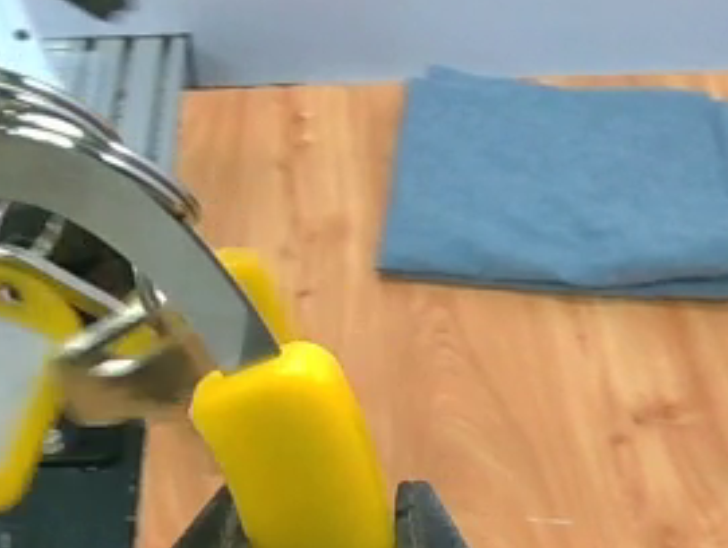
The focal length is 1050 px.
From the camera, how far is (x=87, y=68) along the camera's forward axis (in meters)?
0.814

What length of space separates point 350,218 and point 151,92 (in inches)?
8.03

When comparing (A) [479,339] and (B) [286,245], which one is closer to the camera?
(A) [479,339]

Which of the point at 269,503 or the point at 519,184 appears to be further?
the point at 519,184

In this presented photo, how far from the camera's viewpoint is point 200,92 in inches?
31.32

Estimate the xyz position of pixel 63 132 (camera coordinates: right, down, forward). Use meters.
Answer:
(-0.027, -0.012, 0.095)

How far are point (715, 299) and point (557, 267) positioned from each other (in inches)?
3.85

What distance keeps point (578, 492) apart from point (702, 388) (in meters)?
0.106

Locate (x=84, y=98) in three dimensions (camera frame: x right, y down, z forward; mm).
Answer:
(-205, -128, 784)

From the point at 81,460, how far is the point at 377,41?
439mm

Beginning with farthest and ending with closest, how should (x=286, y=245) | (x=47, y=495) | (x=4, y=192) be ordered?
(x=286, y=245) → (x=47, y=495) → (x=4, y=192)

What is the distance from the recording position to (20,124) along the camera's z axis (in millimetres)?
95

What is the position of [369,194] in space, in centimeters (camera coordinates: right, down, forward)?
(0.4, -5.2, 70.9)

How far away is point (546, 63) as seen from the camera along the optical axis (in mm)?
867

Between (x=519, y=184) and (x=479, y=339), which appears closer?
(x=479, y=339)

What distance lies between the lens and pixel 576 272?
0.634 metres

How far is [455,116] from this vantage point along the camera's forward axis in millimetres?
739

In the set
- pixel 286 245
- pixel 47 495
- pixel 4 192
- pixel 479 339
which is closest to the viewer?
pixel 4 192

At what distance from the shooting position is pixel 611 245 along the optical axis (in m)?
0.642

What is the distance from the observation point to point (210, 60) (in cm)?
85.6

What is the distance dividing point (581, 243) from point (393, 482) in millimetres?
204

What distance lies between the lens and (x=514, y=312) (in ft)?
2.066

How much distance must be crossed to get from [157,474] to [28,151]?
47.6 centimetres
